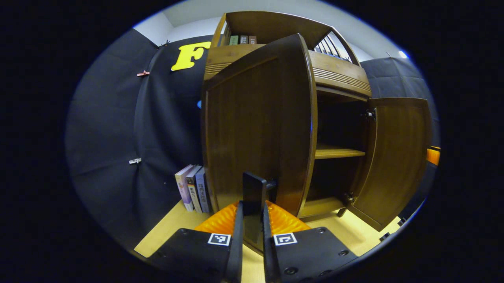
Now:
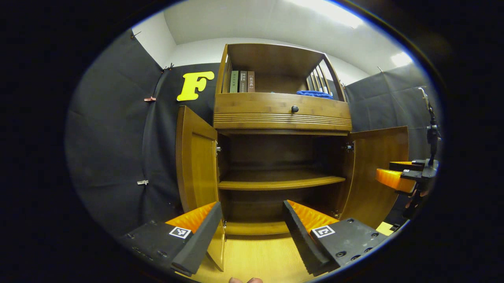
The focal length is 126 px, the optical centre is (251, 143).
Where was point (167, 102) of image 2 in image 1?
[161, 74]
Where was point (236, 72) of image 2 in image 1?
[236, 36]
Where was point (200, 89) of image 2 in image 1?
[196, 58]
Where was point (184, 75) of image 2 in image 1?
[180, 47]
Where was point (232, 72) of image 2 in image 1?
[231, 36]
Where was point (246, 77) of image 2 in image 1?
[247, 40]
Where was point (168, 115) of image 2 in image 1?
[162, 86]
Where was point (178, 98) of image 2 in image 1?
[172, 68]
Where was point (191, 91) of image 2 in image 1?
[187, 60]
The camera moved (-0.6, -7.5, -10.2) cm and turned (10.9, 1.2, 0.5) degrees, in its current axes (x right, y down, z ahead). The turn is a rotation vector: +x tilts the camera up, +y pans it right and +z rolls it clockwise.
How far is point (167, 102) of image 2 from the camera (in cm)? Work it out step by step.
Match in image 1: (161, 74)
Lens distortion: too large to triangulate
Estimated depth ≈ 79.6 cm
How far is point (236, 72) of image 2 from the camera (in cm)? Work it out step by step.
Match in image 1: (236, 36)
Lens distortion: too large to triangulate
Estimated depth ≈ 66.6 cm
